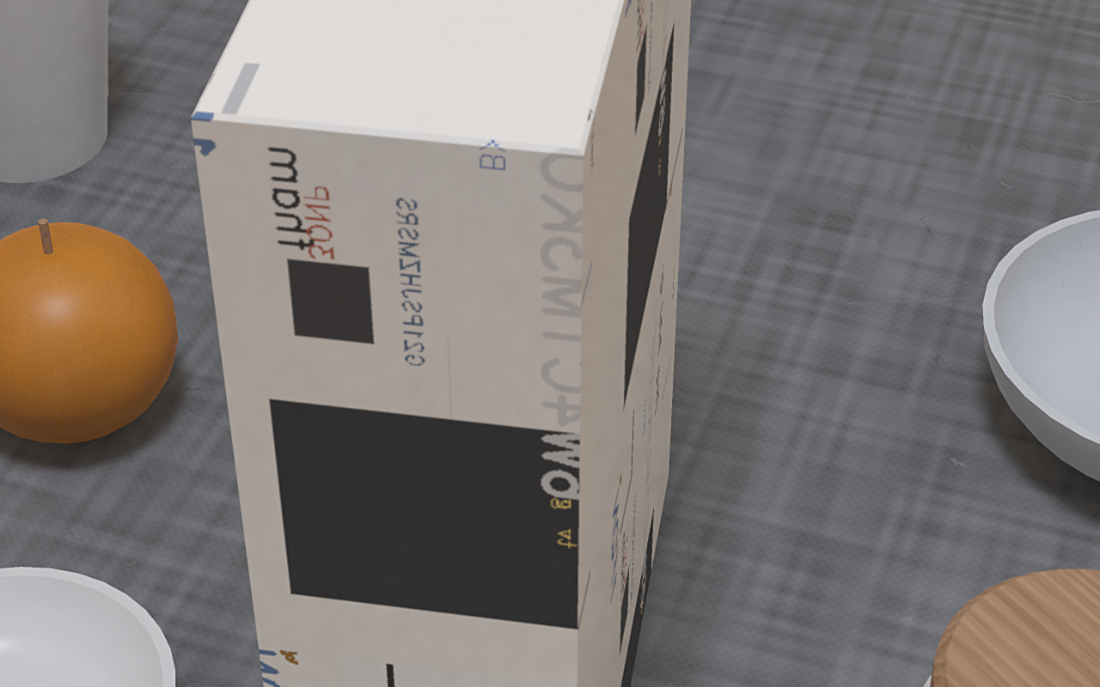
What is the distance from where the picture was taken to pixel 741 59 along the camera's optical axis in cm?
76.7

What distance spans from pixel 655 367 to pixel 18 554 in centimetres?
18.4

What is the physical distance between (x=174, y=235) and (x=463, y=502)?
323 mm

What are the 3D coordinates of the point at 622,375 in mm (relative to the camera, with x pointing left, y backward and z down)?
(-14, -444, 6)

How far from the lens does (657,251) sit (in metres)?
0.496

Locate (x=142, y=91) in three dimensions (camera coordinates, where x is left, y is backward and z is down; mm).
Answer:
(137, -753, -85)

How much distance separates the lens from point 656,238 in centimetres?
48.8

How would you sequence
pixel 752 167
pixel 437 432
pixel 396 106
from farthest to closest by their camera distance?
1. pixel 752 167
2. pixel 437 432
3. pixel 396 106

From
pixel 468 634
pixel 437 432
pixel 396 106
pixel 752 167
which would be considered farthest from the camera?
pixel 752 167

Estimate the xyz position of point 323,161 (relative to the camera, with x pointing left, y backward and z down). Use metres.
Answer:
(0.035, -0.349, -0.028)

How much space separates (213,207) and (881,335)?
335 millimetres

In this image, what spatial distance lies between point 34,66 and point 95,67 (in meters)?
0.026

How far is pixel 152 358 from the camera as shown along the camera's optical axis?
1.971ft

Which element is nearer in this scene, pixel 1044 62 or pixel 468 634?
pixel 468 634

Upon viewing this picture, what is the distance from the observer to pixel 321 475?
15.52 inches

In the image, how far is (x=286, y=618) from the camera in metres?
0.421

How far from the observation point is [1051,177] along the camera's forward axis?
28.19 inches

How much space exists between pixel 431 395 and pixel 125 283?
0.239 meters

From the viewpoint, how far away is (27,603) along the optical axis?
1.840 ft

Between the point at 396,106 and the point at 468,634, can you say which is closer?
the point at 396,106

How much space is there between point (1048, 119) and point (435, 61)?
42.5 centimetres

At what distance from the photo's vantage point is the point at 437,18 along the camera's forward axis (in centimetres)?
36.7

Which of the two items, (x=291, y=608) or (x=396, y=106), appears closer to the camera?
(x=396, y=106)
